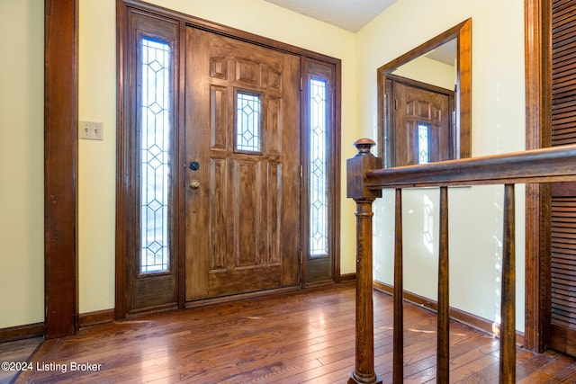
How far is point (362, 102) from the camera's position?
2701mm

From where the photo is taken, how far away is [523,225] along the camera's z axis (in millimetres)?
1550

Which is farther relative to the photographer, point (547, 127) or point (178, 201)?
point (178, 201)

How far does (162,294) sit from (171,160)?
0.94 metres

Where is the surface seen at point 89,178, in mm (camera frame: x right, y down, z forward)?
(-1249, -85, 1806)

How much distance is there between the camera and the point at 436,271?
81.5 inches

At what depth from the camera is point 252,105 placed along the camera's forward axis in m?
2.31

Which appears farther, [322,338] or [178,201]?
[178,201]

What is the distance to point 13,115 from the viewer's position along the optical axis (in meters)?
1.63

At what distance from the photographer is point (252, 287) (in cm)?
229

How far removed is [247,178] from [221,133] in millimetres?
395

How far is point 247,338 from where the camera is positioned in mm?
1613

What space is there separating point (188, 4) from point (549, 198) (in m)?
2.58

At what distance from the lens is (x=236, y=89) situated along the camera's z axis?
2240 millimetres

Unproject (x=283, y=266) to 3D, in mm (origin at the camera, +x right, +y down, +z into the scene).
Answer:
(-42, 631, 2424)

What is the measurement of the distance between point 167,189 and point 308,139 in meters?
1.23

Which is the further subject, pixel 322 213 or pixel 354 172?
pixel 322 213

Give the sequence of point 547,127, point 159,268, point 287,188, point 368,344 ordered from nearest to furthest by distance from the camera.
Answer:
point 368,344
point 547,127
point 159,268
point 287,188

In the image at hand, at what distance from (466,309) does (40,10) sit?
3.18 metres

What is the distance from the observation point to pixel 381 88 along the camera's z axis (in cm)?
247

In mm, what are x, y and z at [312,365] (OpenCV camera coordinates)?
(117, 822, 1357)

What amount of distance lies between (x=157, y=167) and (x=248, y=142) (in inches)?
27.6

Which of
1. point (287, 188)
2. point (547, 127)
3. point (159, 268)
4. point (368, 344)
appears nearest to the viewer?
point (368, 344)
